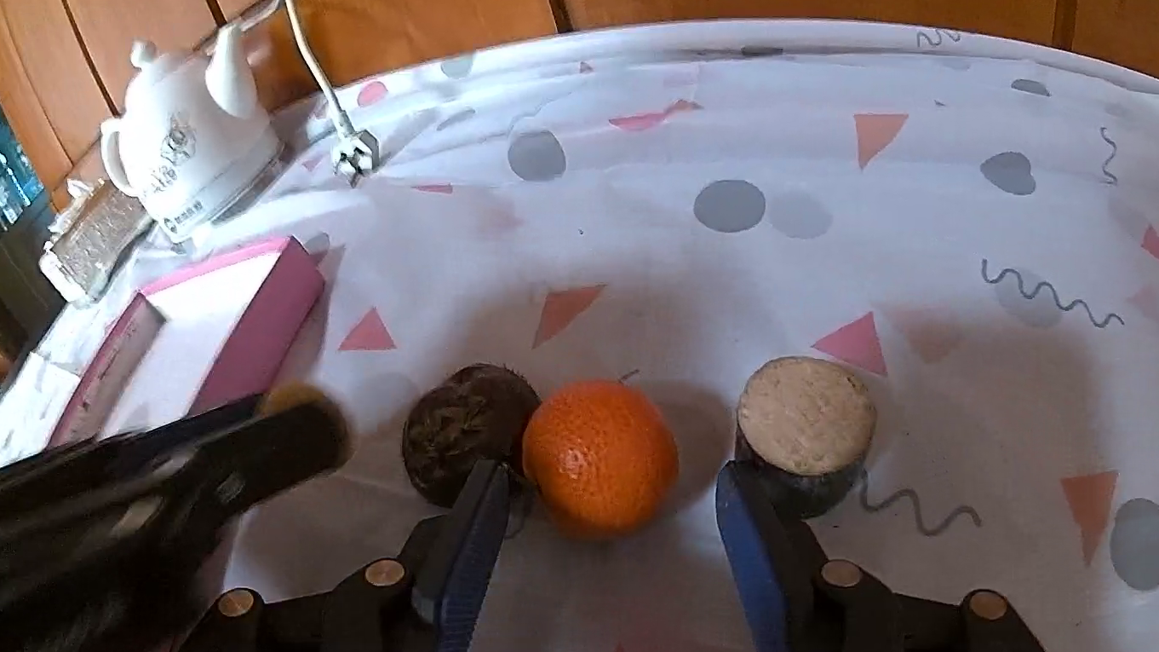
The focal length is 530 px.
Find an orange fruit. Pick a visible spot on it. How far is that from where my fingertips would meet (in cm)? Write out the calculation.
Where the fingertips would meet: pixel (614, 476), depth ≈ 12.9 cm
Orange fruit: pixel (601, 458), depth ≈ 11.0 cm
Forward = object depth − fingertip depth = 11.0 − 12.9 = -1.9 cm
Right of the fingertips ≈ -0.3 cm
Down from the fingertips ≈ -0.9 cm
Straight-line distance = √(forward² + right² + down²) = √((-1.9)² + (-0.3)² + (-0.9)²) = 2.1 cm
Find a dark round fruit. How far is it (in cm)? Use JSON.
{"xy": [478, 412], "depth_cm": 13.8}
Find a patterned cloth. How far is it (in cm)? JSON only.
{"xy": [1050, 254], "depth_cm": 15.7}
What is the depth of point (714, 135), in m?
0.220
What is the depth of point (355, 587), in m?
0.069
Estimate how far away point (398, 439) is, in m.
0.162
